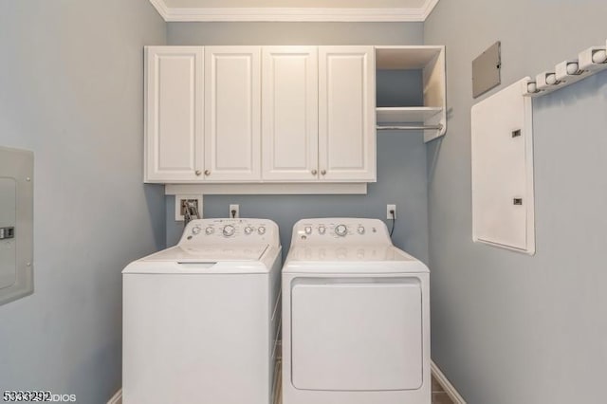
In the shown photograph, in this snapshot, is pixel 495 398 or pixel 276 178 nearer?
pixel 495 398

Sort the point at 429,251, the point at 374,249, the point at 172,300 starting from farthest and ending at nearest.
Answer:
1. the point at 429,251
2. the point at 374,249
3. the point at 172,300

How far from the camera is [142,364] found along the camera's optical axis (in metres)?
1.46

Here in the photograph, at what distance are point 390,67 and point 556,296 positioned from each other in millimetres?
1836

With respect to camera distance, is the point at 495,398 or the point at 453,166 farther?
the point at 453,166

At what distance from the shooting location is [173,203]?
2.42 m

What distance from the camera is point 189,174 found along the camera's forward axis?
2086 millimetres

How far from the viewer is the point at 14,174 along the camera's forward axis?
1133 mm

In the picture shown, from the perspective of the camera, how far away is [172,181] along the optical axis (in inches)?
82.6

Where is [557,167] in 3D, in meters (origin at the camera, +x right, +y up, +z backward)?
(0.86, 0.12, -1.11)

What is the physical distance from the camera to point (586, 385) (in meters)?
1.01

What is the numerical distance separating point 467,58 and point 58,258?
2176 mm

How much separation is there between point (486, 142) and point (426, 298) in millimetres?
767

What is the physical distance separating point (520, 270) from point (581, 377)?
15.7 inches

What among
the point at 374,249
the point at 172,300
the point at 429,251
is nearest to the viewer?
the point at 172,300

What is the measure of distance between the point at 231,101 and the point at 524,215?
1684mm

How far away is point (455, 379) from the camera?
1.87 m

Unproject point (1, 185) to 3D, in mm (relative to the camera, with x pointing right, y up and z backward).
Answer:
(-998, 55, -1082)

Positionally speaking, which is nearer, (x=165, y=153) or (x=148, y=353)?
(x=148, y=353)

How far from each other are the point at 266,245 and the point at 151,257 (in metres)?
0.66

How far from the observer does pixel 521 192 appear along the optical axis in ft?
4.19

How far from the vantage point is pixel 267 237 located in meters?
2.12

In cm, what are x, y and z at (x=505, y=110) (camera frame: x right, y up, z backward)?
(84, 38, -135)
